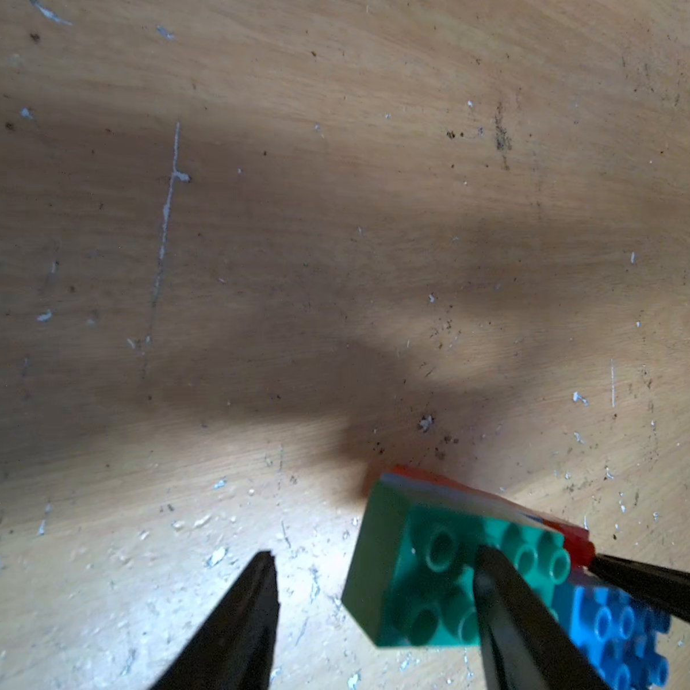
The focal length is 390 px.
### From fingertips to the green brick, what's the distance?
0.010m

